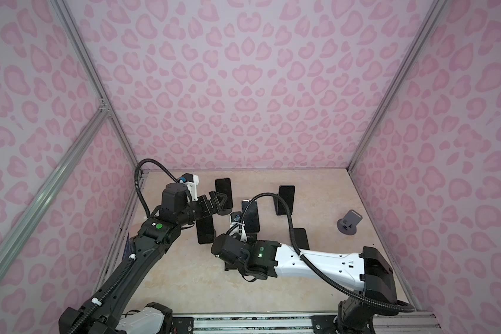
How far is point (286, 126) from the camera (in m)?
1.071
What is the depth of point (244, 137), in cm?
110.8
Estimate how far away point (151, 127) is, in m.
1.050
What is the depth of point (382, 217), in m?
1.035
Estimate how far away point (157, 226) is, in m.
0.537
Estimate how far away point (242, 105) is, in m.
0.985
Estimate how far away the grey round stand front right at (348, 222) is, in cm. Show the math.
Real size ≈ 10.8 cm
Endpoints: (343, 233), (354, 211)
Size in the image = √((354 − 343)² + (233 − 211)²) = 25 px
Focal length ≈ 220 px
Distance from the camera = focal length × real size ÷ size in the image = 220 × 10.8 ÷ 25 = 95.0 cm
